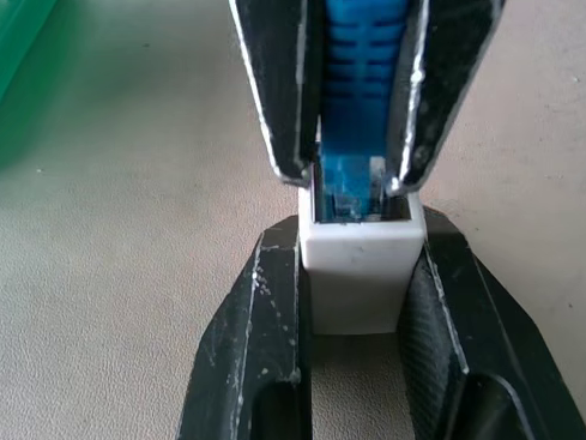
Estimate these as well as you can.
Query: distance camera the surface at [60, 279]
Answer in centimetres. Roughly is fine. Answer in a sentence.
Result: In this image, the depth of the surface at [60, 279] is roughly 10 centimetres.
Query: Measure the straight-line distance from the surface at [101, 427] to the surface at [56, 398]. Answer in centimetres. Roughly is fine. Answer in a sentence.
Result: The surface at [56, 398] lies at a distance from the surface at [101, 427] of about 1 centimetre.
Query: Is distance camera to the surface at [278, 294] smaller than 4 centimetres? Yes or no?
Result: No.
